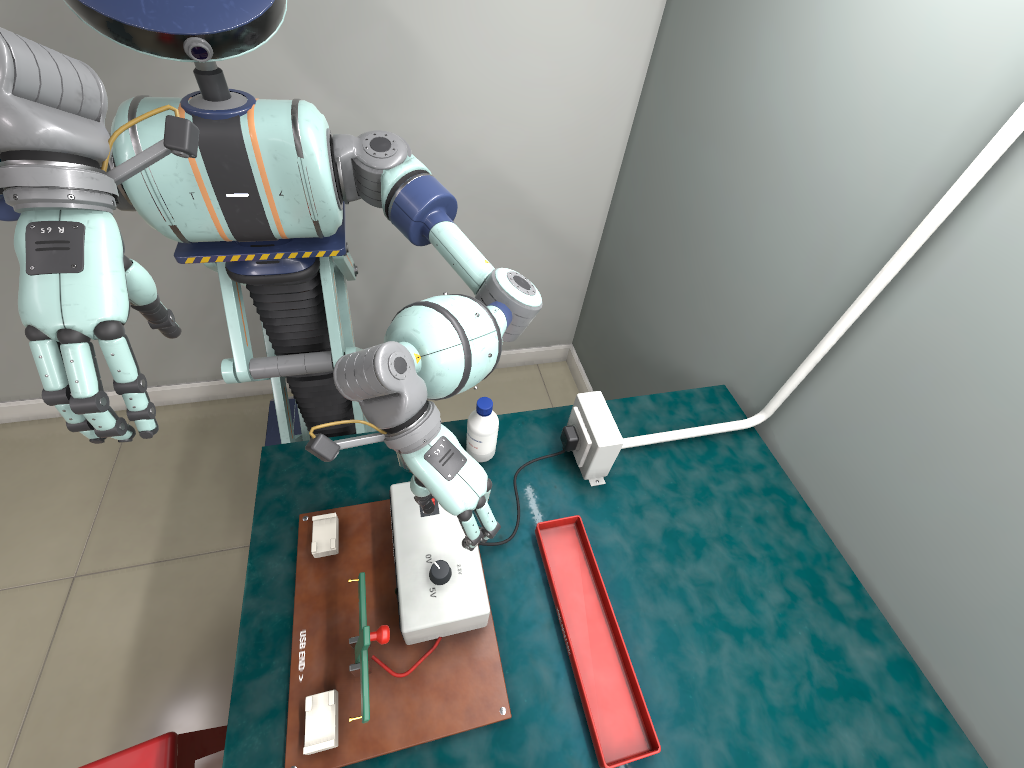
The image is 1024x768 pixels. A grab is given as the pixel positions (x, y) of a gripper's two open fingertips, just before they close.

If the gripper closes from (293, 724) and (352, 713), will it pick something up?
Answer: Yes

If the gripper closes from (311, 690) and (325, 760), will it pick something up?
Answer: Yes

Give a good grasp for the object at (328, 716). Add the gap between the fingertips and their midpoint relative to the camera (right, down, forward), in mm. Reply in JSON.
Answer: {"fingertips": [[299, 727], [347, 715]], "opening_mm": 58, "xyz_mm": [-242, 434, 587]}

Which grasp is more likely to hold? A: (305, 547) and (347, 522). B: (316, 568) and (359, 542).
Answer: A

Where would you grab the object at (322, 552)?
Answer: [[307, 540], [344, 534]]

